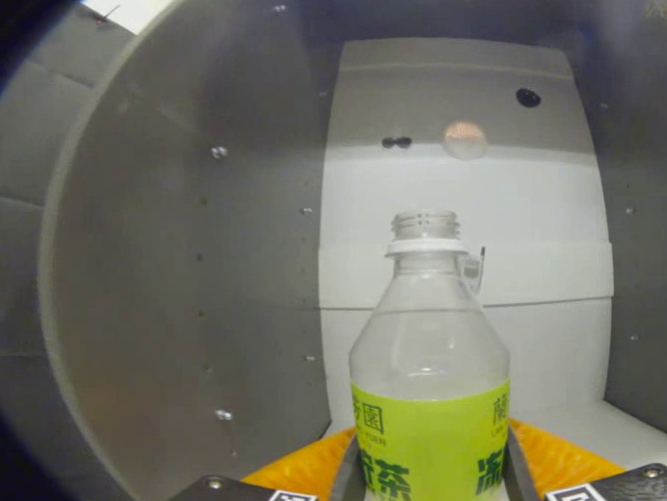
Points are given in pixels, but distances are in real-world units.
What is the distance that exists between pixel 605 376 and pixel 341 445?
0.380m

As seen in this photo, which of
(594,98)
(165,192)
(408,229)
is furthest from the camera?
(594,98)

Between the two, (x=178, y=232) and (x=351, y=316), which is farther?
(x=351, y=316)

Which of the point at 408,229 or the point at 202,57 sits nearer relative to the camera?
the point at 408,229

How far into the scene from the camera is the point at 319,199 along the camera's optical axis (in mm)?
376

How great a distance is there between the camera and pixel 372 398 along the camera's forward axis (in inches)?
3.79

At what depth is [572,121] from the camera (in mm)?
320

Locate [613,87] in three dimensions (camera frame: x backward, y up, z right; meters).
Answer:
(-0.228, 0.241, 0.320)

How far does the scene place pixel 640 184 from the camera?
8.52 inches

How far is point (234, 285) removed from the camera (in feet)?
0.662

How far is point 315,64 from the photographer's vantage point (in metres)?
0.319

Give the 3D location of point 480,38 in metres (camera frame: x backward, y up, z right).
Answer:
(-0.368, 0.395, 0.203)

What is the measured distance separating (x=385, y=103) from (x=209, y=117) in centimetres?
29.3

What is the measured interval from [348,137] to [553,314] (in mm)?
355

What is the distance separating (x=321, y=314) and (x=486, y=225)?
8.82 inches

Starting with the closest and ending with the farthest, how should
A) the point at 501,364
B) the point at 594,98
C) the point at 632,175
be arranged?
the point at 501,364 < the point at 632,175 < the point at 594,98

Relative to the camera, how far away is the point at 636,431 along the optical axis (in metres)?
0.164

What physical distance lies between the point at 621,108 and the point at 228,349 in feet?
1.562

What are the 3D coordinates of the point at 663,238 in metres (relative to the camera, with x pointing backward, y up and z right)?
(-0.184, 0.016, 0.313)

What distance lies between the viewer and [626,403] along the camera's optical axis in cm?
21.1

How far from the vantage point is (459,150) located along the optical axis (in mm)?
352

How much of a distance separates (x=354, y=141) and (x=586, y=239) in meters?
0.326
